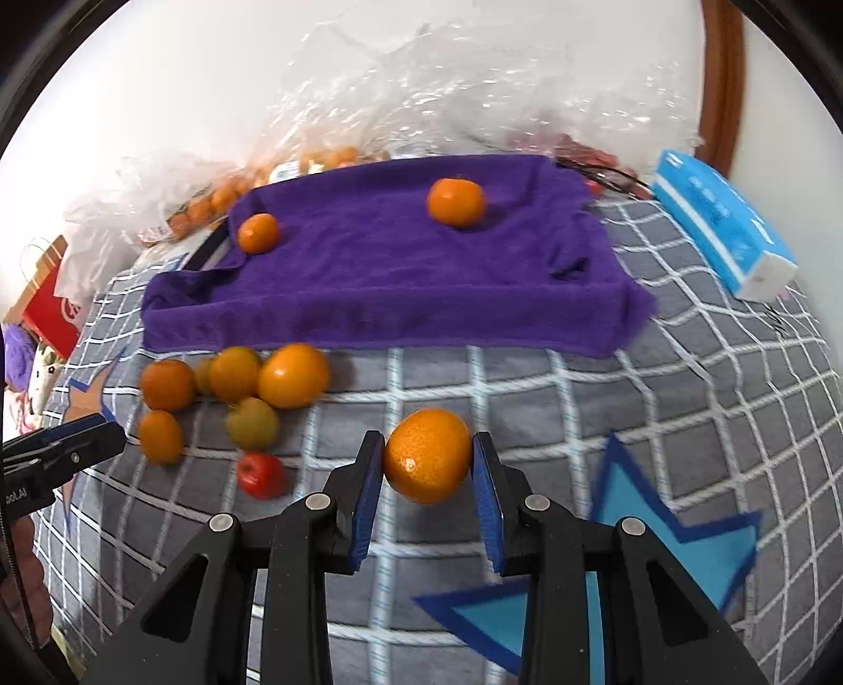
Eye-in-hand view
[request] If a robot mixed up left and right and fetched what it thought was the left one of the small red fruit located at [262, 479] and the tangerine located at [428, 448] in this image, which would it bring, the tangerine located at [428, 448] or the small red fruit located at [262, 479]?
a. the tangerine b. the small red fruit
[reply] a
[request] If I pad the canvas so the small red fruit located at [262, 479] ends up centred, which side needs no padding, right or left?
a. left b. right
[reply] b
